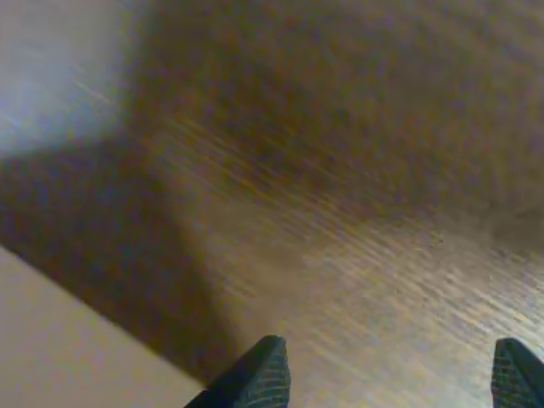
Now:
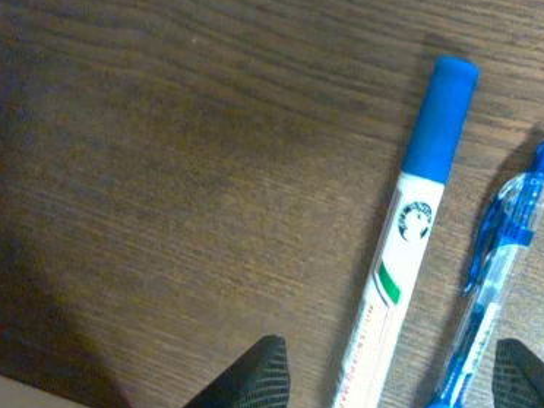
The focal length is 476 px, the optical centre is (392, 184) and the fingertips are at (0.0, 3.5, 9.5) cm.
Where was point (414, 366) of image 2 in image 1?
out of view
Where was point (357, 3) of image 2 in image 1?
out of view
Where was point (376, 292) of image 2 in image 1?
out of view
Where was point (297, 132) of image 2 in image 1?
out of view
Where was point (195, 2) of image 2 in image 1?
out of view
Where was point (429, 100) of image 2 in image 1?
out of view
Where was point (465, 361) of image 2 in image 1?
out of view
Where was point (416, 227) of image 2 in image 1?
out of view
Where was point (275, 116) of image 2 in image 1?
[529, 81]
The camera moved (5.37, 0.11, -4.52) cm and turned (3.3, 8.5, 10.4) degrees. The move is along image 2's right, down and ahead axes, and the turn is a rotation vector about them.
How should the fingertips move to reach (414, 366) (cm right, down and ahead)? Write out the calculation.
Match in image 1: out of view, so can't triangulate
Depth by eye ≈ 16.3 cm
Right of the camera = (x − centre x) × depth / focal length = (414 − 392) × 16.3 / 476 = 0.8 cm
Down from the camera = (y − centre y) × depth / focal length = (366 − 184) × 16.3 / 476 = 6.2 cm
Offset = (right, down, depth) − fingertips = (0.8, 6.2, 16.3) − (0.0, 3.5, 9.5) = (0.8, 2.7, 6.8) cm
Between the fingers? no
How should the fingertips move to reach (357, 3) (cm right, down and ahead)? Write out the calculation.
Match in image 1: out of view, so can't triangulate
Depth by eye ≈ 16.5 cm
Right of the camera = (x − centre x) × depth / focal length = (357 − 392) × 16.5 / 476 = -1.2 cm
Down from the camera = (y − centre y) × depth / focal length = (3 − 184) × 16.5 / 476 = -6.3 cm
Offset = (right, down, depth) − fingertips = (-1.2, -6.3, 16.5) − (0.0, 3.5, 9.5) = (-1.2, -9.8, 7.0) cm
Between the fingers? no
